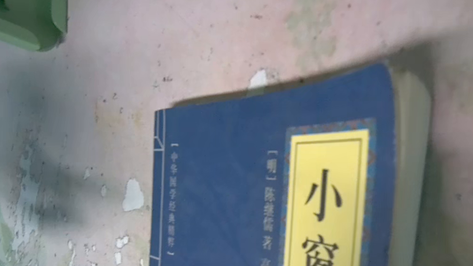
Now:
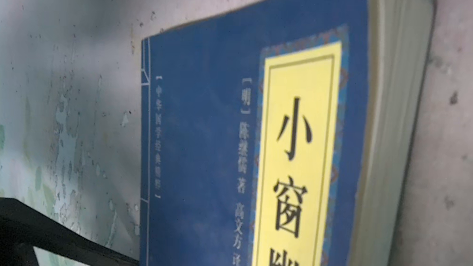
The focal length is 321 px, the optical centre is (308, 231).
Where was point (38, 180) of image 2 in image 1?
out of view
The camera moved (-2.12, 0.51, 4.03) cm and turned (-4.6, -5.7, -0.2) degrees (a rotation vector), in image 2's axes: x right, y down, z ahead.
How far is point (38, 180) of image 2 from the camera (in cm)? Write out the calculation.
Match in image 1: out of view, so can't triangulate
Depth by eye ≈ 28.5 cm
